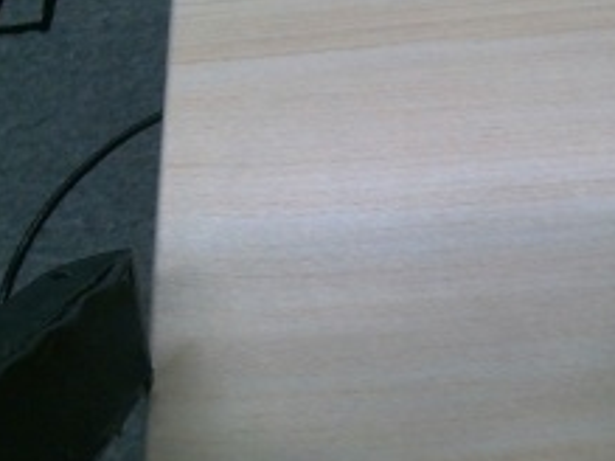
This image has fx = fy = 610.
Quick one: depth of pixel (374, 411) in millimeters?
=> about 94 mm
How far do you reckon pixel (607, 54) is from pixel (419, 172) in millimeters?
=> about 49 mm
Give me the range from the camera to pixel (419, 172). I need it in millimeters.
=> about 113 mm
